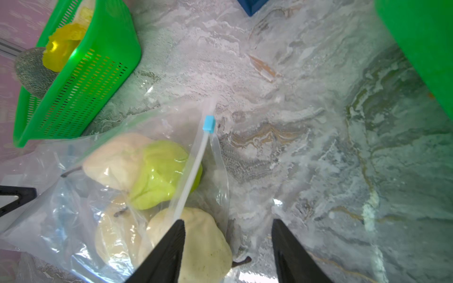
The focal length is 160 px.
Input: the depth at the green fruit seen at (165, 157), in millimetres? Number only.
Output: 186
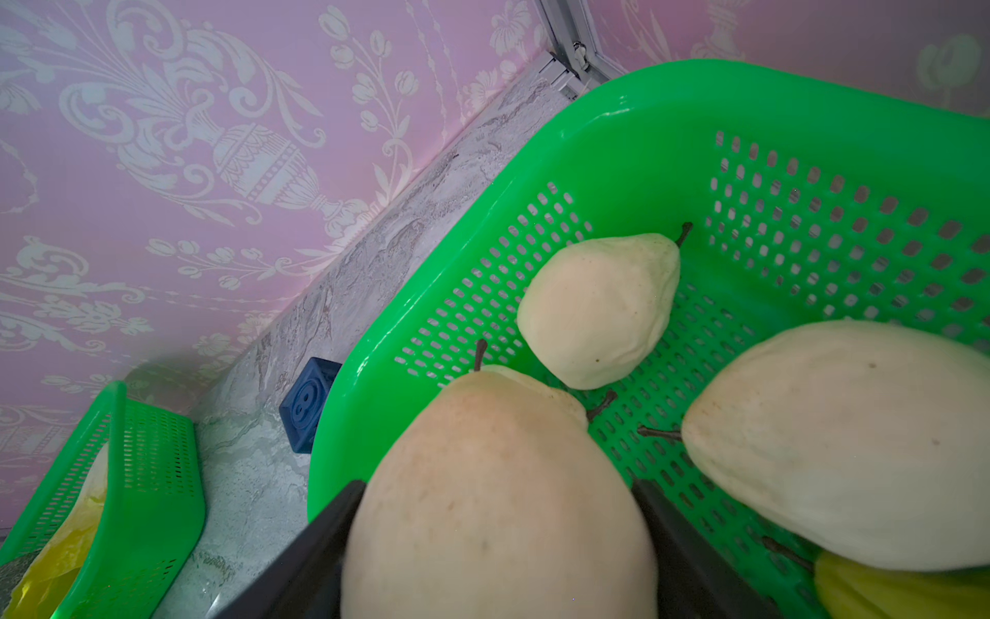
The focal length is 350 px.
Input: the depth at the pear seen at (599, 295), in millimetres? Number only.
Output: 154
